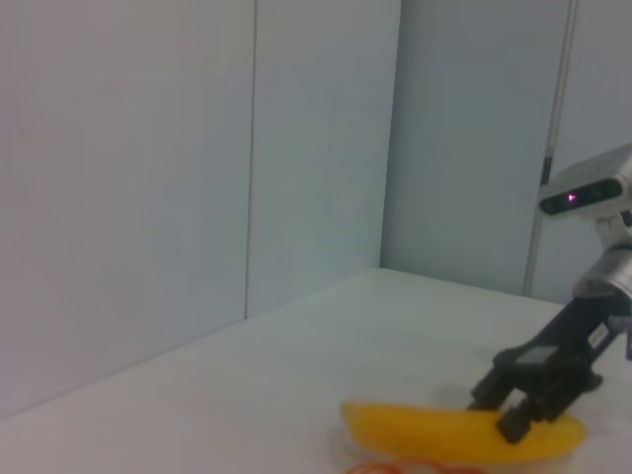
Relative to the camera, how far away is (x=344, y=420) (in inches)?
19.80

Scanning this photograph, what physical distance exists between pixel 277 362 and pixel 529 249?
56.9 centimetres

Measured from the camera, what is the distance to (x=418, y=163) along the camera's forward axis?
112.0 cm

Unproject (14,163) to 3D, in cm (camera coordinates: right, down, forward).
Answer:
(-23.6, -6.1, 48.7)

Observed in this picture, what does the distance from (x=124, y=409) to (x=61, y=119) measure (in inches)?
10.34

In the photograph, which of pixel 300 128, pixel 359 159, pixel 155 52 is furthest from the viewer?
pixel 359 159

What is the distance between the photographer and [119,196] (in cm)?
58.5

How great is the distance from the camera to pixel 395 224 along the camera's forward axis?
46.00 inches

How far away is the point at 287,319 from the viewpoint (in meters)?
0.818

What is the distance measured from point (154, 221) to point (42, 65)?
193mm

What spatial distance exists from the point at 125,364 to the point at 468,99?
730 millimetres

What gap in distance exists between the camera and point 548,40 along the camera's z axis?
3.170 ft

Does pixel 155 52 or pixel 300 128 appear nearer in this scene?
pixel 155 52

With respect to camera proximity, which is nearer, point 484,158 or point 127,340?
point 127,340

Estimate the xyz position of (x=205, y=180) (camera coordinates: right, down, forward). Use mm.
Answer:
(-118, -68, 689)

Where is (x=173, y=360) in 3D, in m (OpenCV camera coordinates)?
(-0.149, 0.133, 0.662)

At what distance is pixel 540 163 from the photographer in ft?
3.303

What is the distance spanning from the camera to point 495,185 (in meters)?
1.053

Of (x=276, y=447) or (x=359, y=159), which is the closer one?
(x=276, y=447)

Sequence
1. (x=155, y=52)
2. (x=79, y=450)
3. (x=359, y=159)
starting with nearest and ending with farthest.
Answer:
(x=79, y=450)
(x=155, y=52)
(x=359, y=159)

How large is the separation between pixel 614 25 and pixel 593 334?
2.059 ft

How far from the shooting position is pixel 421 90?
1091 mm

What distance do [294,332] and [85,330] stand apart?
27.5 centimetres
